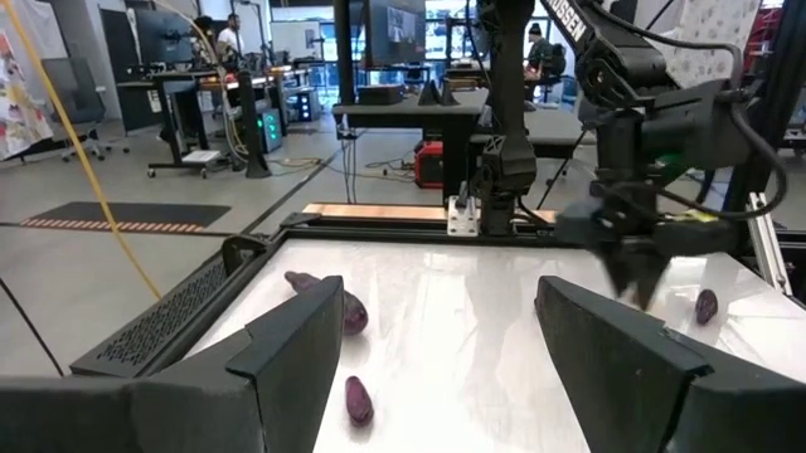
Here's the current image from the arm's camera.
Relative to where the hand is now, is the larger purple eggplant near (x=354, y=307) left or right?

I'd say left.

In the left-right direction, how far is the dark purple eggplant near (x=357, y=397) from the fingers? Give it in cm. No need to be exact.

6 cm to the left, more or less.

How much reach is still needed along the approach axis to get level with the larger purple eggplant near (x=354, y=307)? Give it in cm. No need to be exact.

31 cm along the approach axis.

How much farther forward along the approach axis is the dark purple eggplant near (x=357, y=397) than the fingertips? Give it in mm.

Something like 199 mm.

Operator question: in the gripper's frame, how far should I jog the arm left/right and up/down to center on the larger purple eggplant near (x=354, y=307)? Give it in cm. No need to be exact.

Move the gripper 7 cm to the left and 18 cm down.

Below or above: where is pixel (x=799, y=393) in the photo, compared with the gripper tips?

In the photo, pixel (x=799, y=393) is below the gripper tips.

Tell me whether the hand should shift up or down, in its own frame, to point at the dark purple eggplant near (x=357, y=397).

In the gripper frame, the vertical direction toward the dark purple eggplant near (x=357, y=397) is down.

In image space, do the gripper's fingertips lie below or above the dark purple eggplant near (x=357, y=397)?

In the shot, the gripper's fingertips are above the dark purple eggplant near (x=357, y=397).

